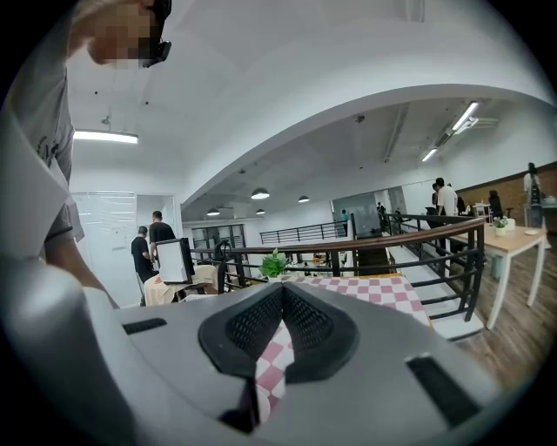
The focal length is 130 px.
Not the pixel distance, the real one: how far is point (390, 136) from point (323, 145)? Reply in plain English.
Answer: Roughly 2.26m.
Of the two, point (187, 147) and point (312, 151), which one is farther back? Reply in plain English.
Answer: That's point (312, 151).
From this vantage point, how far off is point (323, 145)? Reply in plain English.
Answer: It's about 3.57m away.
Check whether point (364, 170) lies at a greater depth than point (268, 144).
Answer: yes
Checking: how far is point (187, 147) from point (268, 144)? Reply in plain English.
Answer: roughly 2.90m
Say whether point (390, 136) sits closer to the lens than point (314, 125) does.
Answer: no
